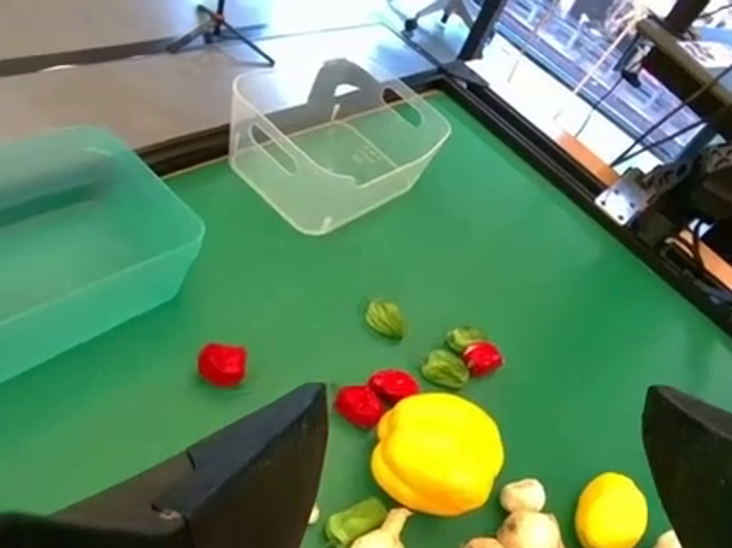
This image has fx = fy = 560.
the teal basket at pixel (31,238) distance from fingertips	16 inches
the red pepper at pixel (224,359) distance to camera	15 inches
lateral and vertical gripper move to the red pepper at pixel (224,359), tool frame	6 inches left; 4 inches down
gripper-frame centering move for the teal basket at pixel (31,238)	11 inches left, 1 inch down
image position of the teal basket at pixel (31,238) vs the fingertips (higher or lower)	higher
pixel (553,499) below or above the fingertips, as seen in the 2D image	below
